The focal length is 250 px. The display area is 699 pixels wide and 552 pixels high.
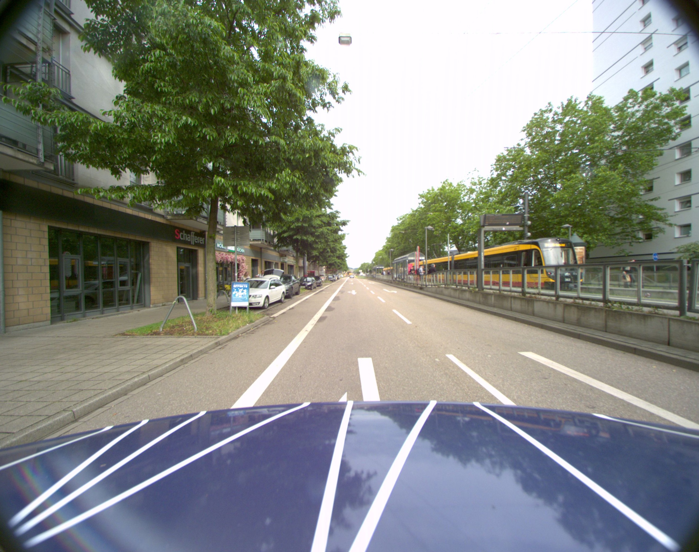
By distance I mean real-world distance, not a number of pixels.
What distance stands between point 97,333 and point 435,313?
35.6 ft

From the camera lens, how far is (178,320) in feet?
28.2

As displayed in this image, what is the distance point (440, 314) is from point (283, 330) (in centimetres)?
596

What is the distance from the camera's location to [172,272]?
12262 mm

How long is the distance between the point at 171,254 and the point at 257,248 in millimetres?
11396

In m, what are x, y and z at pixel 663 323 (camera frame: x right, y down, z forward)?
(5.42, 0.78, 4.25)

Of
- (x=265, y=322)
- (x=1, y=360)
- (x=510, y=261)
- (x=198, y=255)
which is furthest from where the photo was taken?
(x=510, y=261)

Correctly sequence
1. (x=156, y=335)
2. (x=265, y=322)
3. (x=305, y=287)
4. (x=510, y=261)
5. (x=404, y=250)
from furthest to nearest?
(x=404, y=250)
(x=305, y=287)
(x=510, y=261)
(x=265, y=322)
(x=156, y=335)

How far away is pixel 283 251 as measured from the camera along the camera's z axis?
3091 centimetres

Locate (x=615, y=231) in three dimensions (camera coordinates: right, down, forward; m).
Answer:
(34.43, -6.20, 31.96)

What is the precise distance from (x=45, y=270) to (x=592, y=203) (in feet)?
122

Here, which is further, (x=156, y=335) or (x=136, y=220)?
(x=136, y=220)

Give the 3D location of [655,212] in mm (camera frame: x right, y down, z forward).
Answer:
(34345, -7457, 27703)

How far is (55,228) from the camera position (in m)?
7.44

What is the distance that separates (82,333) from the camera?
6.94 m

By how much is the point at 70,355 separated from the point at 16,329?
3.42 m

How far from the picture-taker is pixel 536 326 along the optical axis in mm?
6499

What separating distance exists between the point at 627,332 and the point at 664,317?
61 cm

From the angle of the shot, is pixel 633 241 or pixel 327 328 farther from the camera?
pixel 633 241

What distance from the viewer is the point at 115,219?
923 centimetres

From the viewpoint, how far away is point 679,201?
25993mm

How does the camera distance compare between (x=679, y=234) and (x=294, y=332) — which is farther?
(x=679, y=234)

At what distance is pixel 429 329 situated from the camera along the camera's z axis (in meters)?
7.17
